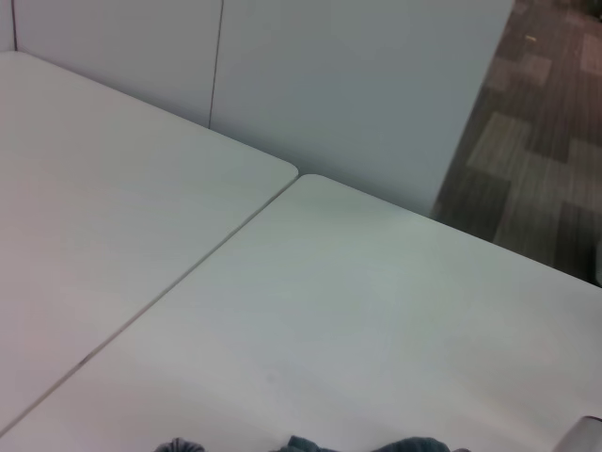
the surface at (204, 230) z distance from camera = 70.1 centimetres
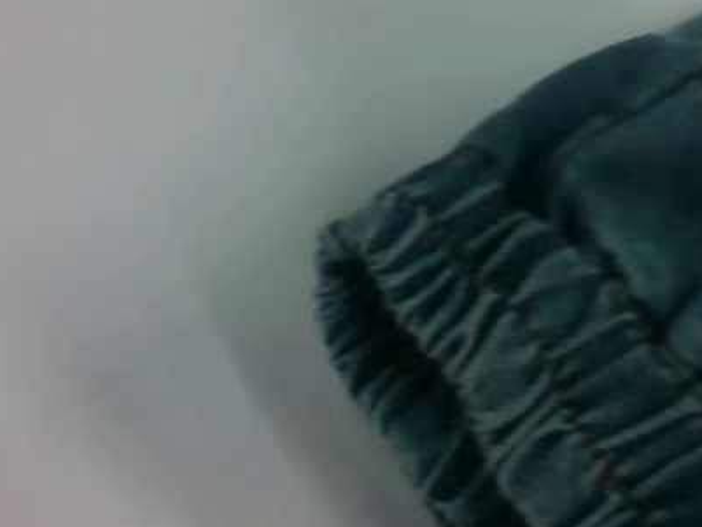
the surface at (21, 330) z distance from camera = 23.7 centimetres
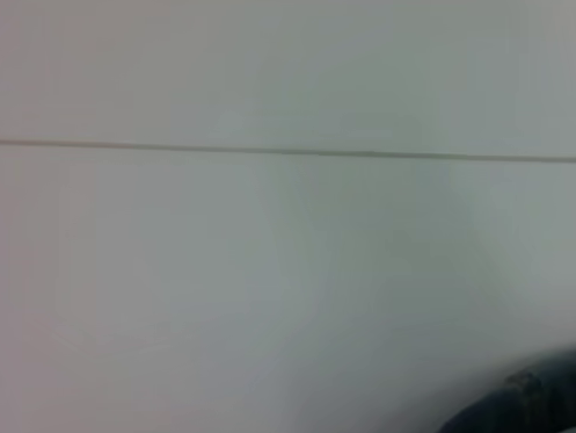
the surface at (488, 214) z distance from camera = 37.0 centimetres
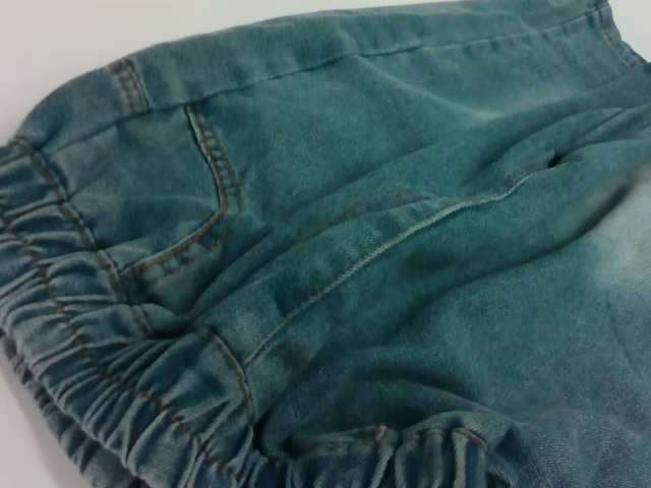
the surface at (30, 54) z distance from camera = 28.1 centimetres
